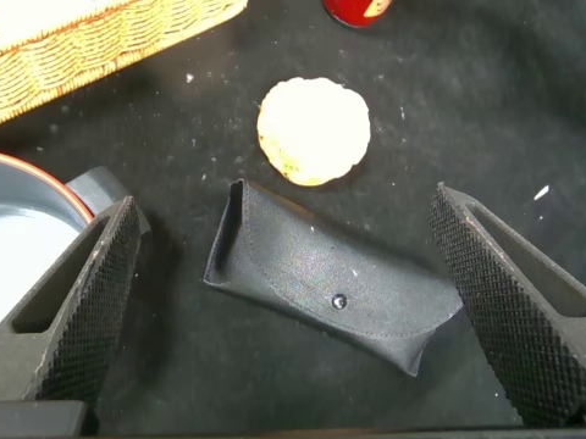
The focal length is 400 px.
Check: the spot at (87, 39) nearer than 0.4 metres to camera?
a. No
b. Yes
Answer: b
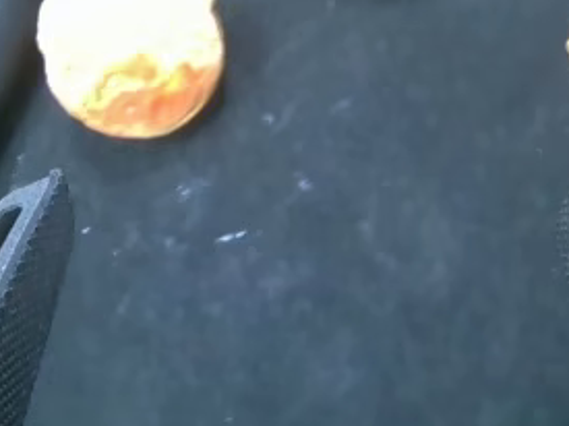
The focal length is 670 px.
Check: the spot at (141, 257) nearer than 0.7 metres to camera?
a. Yes
b. No
Answer: a
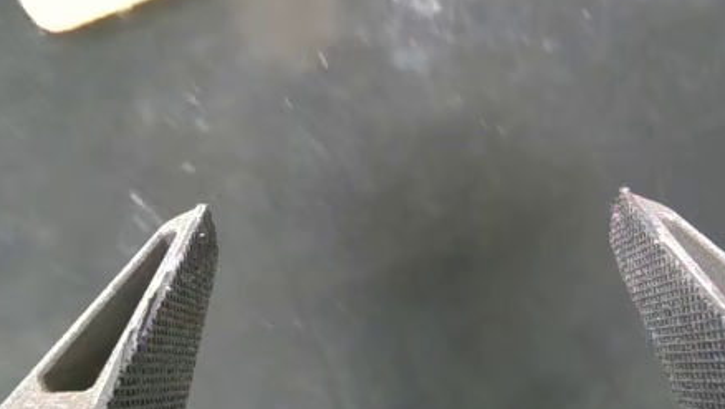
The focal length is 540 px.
Check: the spot at (72, 290) nearer than 0.18 metres to camera?
a. No
b. Yes
Answer: a
